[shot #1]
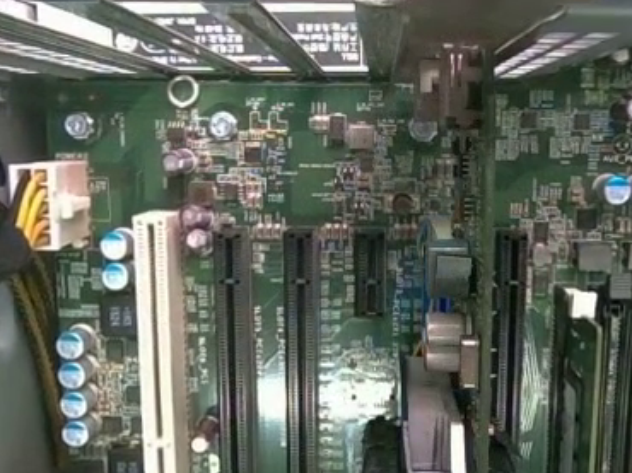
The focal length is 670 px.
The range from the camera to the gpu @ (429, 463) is 12.1 centimetres.
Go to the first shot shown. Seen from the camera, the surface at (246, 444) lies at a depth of 21.0 centimetres.
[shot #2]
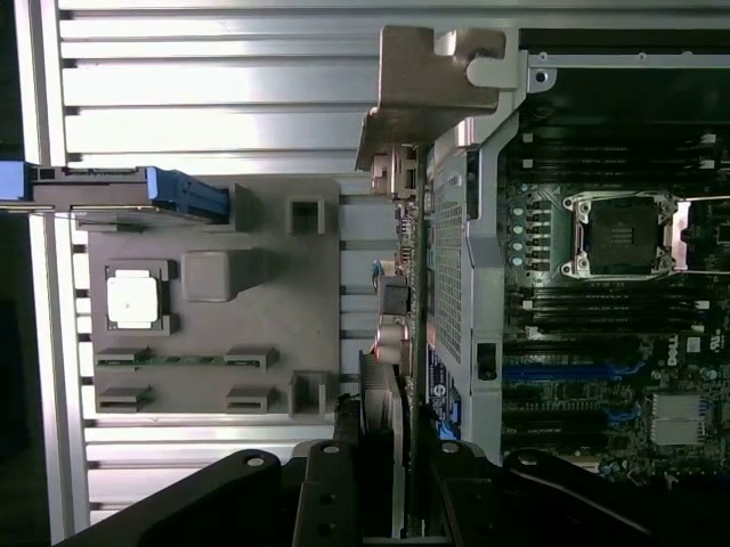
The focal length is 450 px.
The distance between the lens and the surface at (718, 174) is 37.1 centimetres.
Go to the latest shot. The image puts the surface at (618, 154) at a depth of 36.8 centimetres.
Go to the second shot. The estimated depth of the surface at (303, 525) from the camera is 7.5 centimetres.
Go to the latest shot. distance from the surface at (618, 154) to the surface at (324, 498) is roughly 38.5 centimetres
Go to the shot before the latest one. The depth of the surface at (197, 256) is 20.4 centimetres.
